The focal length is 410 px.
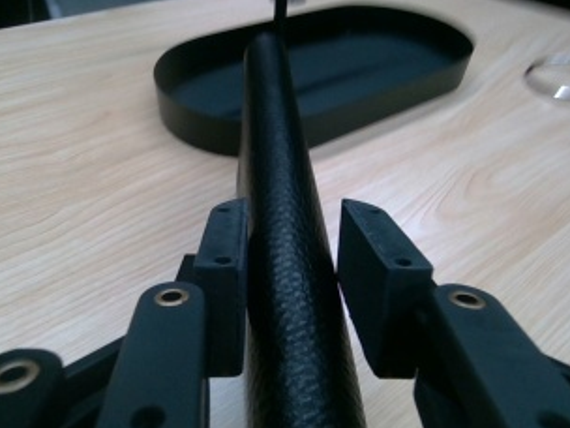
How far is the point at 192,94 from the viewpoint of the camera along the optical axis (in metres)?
0.335

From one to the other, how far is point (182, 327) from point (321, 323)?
33mm

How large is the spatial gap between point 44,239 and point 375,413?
18.6 centimetres

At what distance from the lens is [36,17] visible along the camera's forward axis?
137.0 centimetres

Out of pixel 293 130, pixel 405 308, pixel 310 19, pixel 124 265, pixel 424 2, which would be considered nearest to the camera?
pixel 405 308

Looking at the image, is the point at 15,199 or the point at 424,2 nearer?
the point at 15,199

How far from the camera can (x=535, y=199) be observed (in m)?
0.264

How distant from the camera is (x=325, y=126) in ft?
0.926

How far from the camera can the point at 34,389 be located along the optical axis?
52 millimetres

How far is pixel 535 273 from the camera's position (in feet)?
0.725

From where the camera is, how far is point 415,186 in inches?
10.50

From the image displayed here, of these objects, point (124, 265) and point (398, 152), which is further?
point (398, 152)

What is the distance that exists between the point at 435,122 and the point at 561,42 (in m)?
0.264

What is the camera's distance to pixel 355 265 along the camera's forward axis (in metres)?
0.092

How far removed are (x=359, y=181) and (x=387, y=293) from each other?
19.4 centimetres

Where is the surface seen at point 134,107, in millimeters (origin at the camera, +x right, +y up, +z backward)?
(-121, 85, -316)

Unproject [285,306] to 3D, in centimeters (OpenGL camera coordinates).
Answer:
(0.0, -2.0, -8.7)

